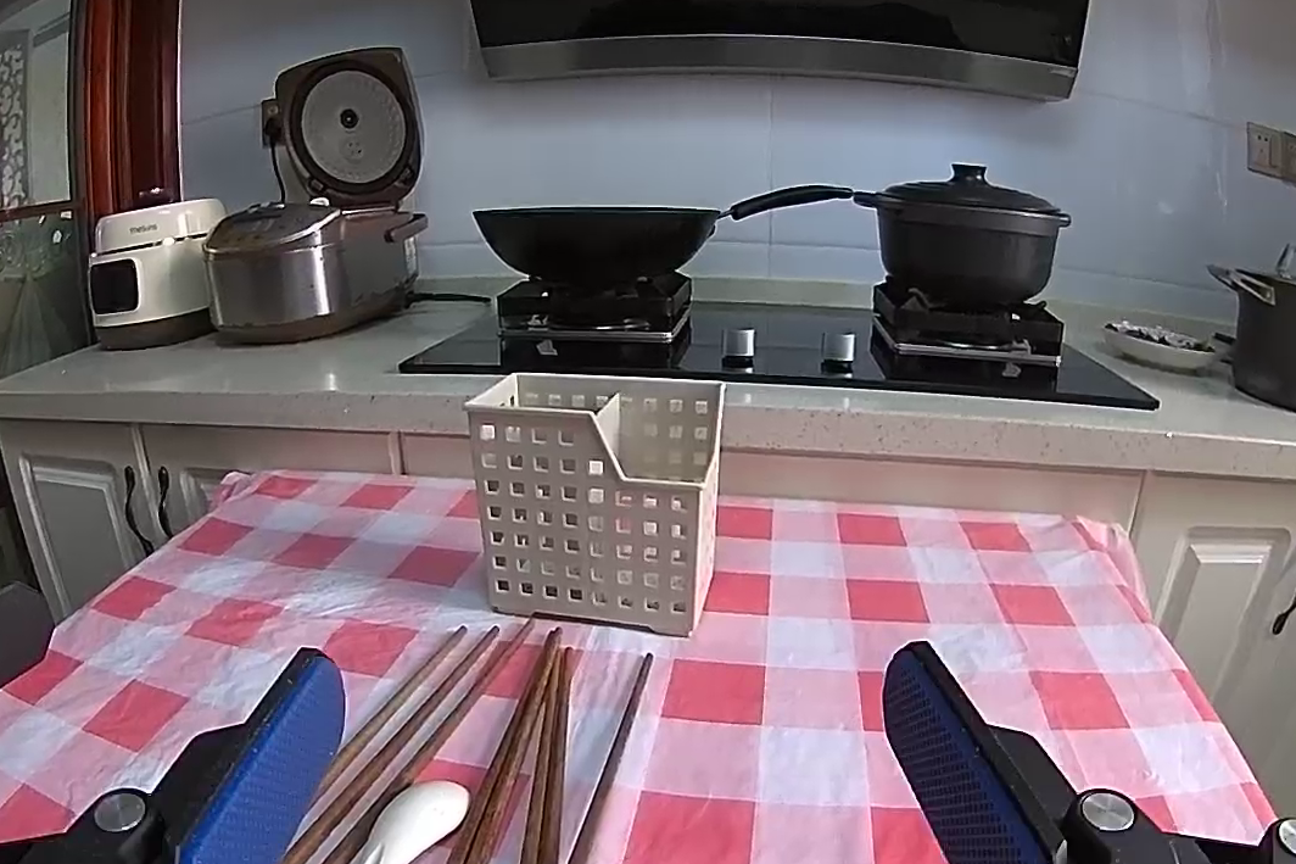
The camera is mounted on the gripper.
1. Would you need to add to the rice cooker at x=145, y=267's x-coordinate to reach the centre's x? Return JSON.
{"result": "yes"}
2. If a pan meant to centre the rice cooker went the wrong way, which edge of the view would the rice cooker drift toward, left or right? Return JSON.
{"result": "left"}
